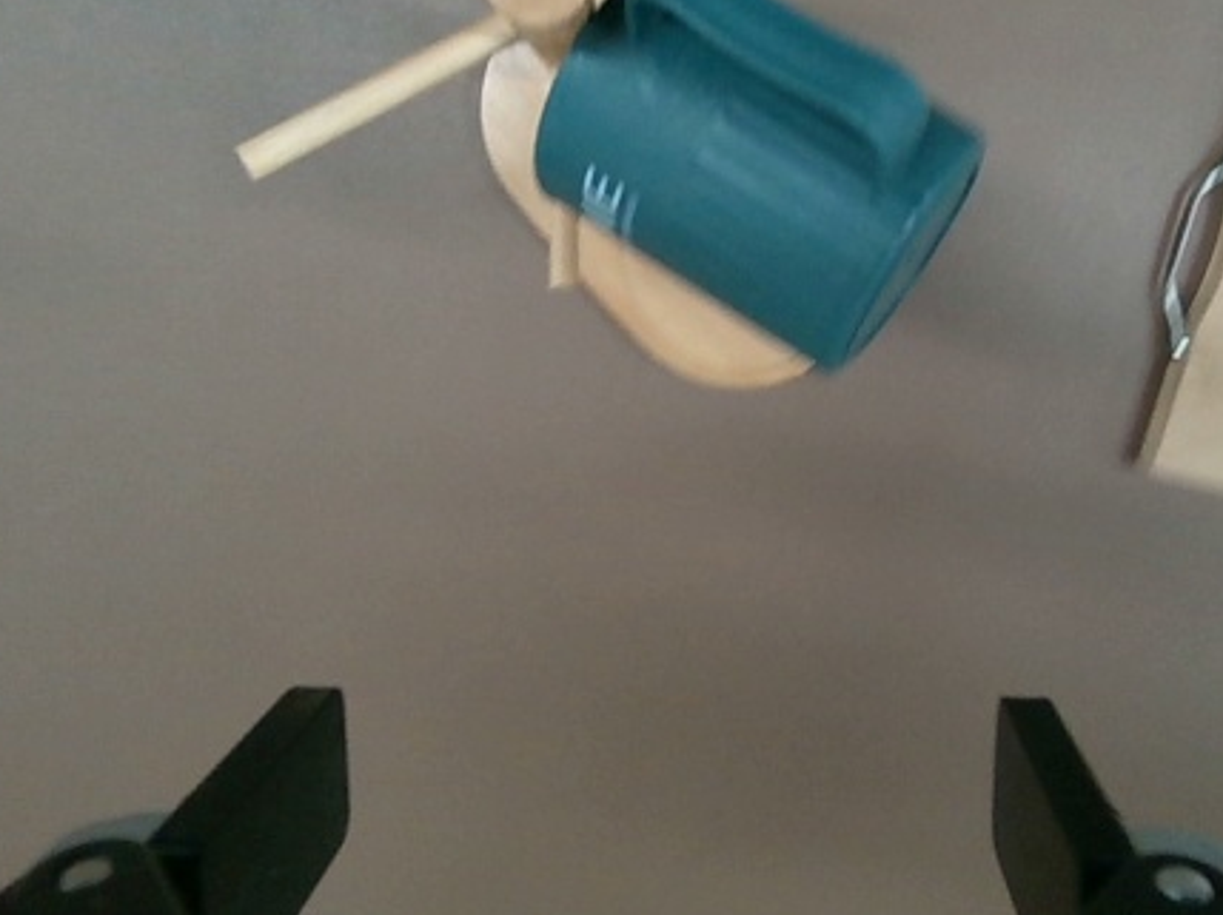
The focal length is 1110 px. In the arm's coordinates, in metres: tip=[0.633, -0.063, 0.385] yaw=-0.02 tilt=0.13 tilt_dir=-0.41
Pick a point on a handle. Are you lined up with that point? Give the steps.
Handle: pixel (754, 29)
Going straight down, the gripper lands at: (623, 363)
Gap right in the picture: about 0.029 m
Gap up in the picture: about 0.120 m
Picture right, in the arm's axes = (cos(yaw), sin(yaw)) = (cos(-0.02), sin(-0.02)) = (1.000, -0.020)
Picture up, in the arm's axes = (-sin(yaw), cos(yaw)) = (0.020, 1.000)
Move = gap right * picture right + gap up * picture up = 0.029 * (1.000, -0.020) + 0.120 * (0.020, 1.000) = (0.031, 0.119) m
Target = tip + move = (0.633, -0.063) + (0.031, 0.119) = (0.664, 0.056) m
Length of the move = sqrt(0.031^2 + 0.119^2) = 0.123 m
Lined up (within 0.02 m)? 0.123 >= 0.02, so no
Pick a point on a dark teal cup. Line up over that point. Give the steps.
Dark teal cup: pixel (736, 138)
Going straight down, the gripper lands at: (623, 363)
Gap right in the picture: about 0.026 m
Gap up in the picture: about 0.096 m
Picture right, in the arm's axes = (cos(yaw), sin(yaw)) = (cos(-0.02), sin(-0.02)) = (1.000, -0.020)
Picture up, in the arm's axes = (-sin(yaw), cos(yaw)) = (0.020, 1.000)
Move = gap right * picture right + gap up * picture up = 0.026 * (1.000, -0.020) + 0.096 * (0.020, 1.000) = (0.028, 0.095) m
Target = tip + move = (0.633, -0.063) + (0.028, 0.095) = (0.661, 0.032) m
Length of the move = sqrt(0.028^2 + 0.095^2) = 0.099 m
Already lined up (within 0.02 m)? 0.099 >= 0.02, so no
